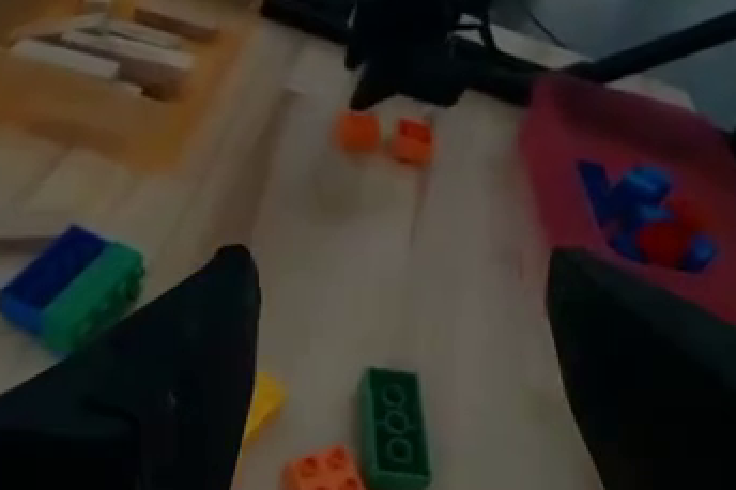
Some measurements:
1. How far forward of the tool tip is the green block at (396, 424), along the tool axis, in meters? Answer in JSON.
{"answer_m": 0.212}
